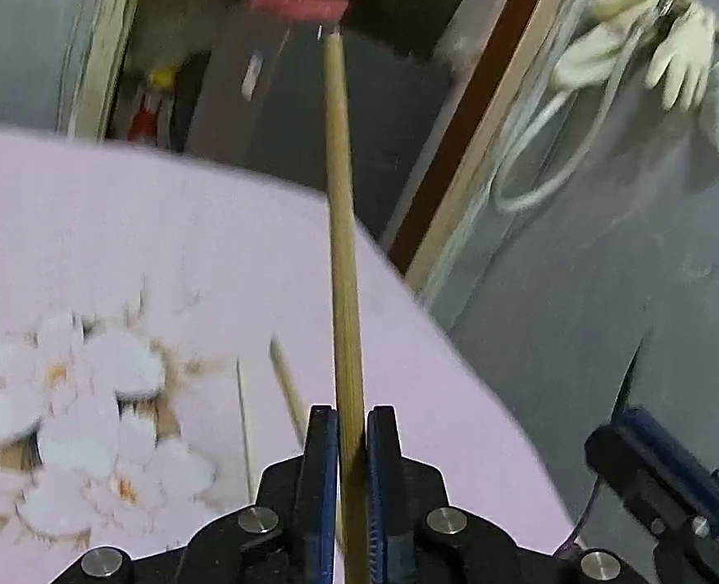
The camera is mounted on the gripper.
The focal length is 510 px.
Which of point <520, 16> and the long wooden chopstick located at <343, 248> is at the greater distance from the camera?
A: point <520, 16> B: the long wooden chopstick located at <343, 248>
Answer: A: point <520, 16>
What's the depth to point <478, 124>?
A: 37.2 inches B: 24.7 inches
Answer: A: 37.2 inches
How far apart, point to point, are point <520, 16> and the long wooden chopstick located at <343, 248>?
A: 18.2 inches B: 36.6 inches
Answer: B: 36.6 inches
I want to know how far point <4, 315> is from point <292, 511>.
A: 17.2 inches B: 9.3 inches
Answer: B: 9.3 inches
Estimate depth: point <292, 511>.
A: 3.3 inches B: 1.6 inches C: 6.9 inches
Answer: A: 3.3 inches
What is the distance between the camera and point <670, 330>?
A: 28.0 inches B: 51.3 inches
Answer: A: 28.0 inches
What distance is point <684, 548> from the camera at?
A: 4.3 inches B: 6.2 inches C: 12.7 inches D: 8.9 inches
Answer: A: 4.3 inches
